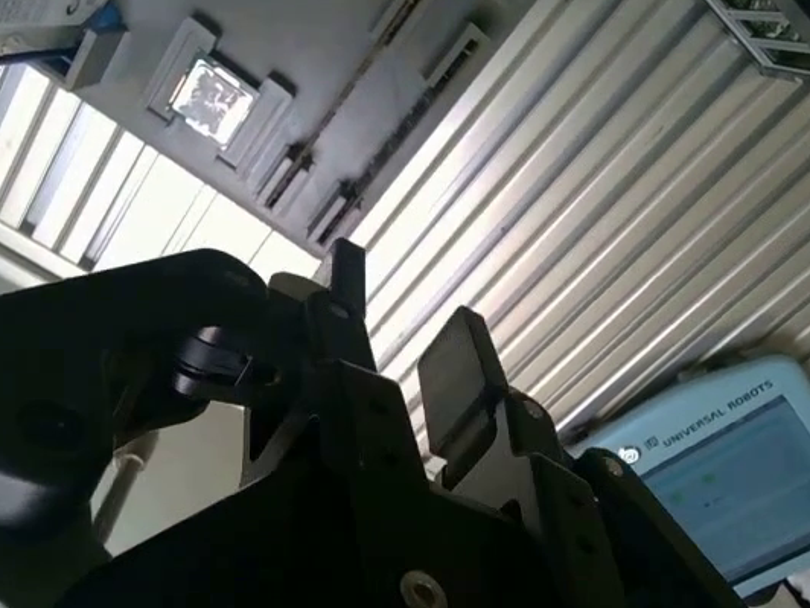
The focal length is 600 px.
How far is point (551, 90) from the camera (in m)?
0.335
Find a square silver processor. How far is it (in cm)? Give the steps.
Position in the image: (213, 99)
Edge pixels: (182, 79), (242, 122)
Apparent span = √((242 - 182)² + (122 - 79)²) = 74 px
Actual span ≈ 3.7 cm
Distance from the camera = focal length · actual span / apparent span = 600 · 3.7 / 74 = 30.0 cm
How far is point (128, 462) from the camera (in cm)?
55.1
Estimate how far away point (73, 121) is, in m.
0.339
